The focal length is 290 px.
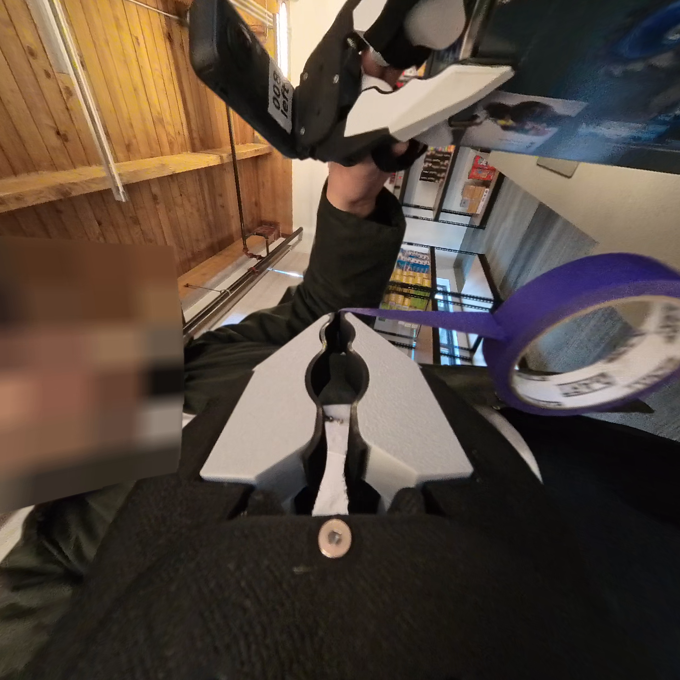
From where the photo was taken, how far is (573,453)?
28.5cm

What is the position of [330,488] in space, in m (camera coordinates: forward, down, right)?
(0.258, 0.134, -0.008)

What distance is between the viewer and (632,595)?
0.681ft

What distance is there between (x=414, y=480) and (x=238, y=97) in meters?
0.247

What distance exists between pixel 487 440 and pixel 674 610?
0.286 m

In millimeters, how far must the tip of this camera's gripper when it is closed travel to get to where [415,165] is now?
4668

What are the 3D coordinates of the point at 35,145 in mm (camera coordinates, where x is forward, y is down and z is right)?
(1878, -1279, -2006)

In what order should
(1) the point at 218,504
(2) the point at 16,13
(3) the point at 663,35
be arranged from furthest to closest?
(2) the point at 16,13
(3) the point at 663,35
(1) the point at 218,504

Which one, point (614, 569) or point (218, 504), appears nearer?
point (218, 504)

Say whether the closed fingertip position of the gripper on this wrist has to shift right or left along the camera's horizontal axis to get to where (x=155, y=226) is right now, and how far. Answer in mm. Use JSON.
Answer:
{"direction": "left", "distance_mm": 1872}

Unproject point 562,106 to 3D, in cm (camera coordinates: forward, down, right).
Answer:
(16.1, -13.2, 12.6)

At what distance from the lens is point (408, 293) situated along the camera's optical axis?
2.841m

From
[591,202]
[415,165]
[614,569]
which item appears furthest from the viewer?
[415,165]

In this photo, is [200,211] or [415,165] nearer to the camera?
[200,211]

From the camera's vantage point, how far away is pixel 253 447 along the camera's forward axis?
0.231 feet

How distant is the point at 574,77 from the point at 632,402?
0.631 feet

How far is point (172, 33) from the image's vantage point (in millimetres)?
2597

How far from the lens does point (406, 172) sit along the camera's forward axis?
372.6 centimetres

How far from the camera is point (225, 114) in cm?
338.2

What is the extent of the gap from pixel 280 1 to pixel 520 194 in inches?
106.73

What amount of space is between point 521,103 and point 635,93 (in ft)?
0.165

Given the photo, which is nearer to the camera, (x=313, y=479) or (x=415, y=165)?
(x=313, y=479)

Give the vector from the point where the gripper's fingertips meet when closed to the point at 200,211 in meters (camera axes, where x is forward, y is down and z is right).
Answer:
(3.318, -1.545, -1.690)

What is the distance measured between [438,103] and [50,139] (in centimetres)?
296.9

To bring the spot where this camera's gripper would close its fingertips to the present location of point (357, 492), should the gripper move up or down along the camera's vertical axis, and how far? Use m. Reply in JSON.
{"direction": "down", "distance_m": 0.146}

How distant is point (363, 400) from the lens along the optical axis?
0.274 feet

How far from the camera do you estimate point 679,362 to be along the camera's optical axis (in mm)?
145
